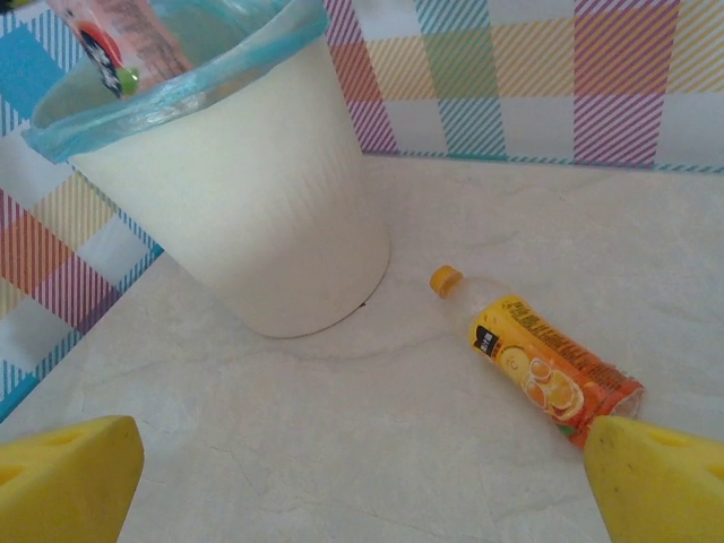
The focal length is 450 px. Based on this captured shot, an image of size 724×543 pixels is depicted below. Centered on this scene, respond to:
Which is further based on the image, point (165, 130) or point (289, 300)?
point (289, 300)

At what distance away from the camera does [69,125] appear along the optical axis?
30.4cm

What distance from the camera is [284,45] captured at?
0.308 meters

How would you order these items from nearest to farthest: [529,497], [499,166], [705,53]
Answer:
1. [529,497]
2. [705,53]
3. [499,166]

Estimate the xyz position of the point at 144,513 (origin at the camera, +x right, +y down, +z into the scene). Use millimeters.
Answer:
(-209, 236, 433)

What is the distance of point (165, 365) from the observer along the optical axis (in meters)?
0.558

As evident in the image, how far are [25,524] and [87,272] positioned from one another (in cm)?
75.4

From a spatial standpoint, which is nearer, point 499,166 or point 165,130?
point 165,130

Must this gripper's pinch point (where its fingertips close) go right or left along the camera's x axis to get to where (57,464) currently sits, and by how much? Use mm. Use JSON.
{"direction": "left", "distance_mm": 49}

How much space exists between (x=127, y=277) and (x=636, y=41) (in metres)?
0.784

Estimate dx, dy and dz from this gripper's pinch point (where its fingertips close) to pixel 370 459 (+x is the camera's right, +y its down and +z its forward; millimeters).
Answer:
(11, 130, 299)

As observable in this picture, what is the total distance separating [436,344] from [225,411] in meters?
0.238

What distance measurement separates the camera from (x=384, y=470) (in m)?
0.381

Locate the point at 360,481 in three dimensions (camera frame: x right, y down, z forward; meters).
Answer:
(0.003, 0.180, 0.382)

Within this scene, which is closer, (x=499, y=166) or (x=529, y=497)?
(x=529, y=497)

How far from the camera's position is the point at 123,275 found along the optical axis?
759mm

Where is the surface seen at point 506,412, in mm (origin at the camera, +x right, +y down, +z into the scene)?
(128, 119, 378)

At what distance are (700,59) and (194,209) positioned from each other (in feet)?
1.595

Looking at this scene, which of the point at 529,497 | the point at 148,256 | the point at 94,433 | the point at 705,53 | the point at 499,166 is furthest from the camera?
the point at 148,256

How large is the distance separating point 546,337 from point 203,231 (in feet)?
0.971

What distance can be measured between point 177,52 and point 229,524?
15.96 inches

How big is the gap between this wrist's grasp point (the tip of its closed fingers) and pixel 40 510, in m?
0.056

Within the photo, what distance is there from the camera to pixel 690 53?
0.418 m

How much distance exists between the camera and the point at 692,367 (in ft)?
1.150

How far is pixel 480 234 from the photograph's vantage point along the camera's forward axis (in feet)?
1.711

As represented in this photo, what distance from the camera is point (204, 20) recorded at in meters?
0.476

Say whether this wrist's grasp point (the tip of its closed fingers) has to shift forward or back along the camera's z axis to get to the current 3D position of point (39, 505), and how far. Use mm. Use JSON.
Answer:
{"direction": "back", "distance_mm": 28}
